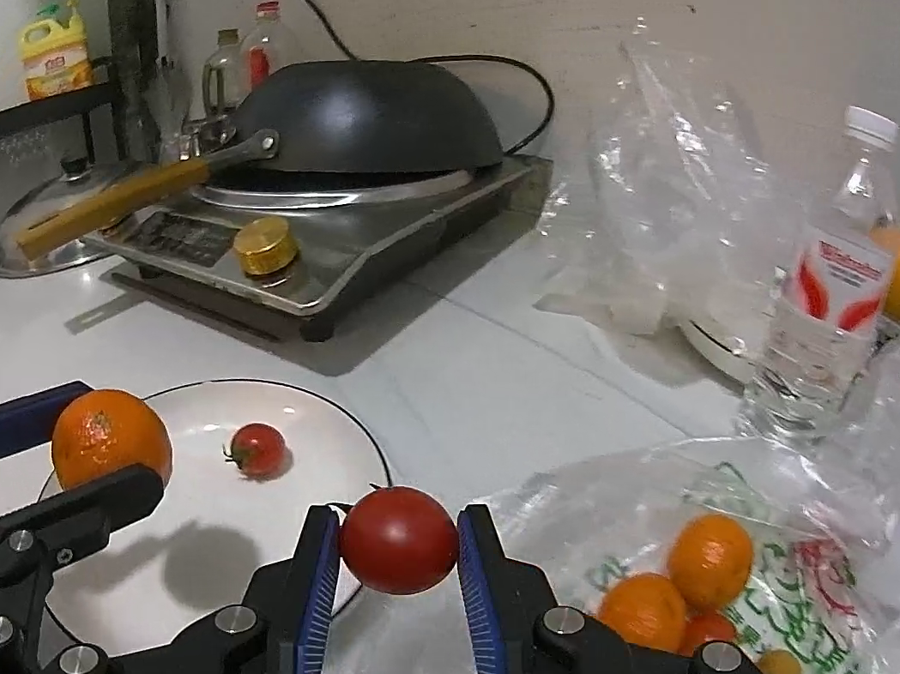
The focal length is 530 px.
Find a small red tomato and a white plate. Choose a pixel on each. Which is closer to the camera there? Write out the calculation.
Small red tomato: at (258, 448), depth ~ 25.7 cm
White plate: at (187, 561), depth ~ 22.5 cm
Comparison: 22.5 < 25.7
Closer: white plate
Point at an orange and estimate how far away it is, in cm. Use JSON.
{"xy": [105, 429], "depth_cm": 14.4}
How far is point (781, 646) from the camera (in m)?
0.179
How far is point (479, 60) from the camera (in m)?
0.579
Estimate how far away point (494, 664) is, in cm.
7.3
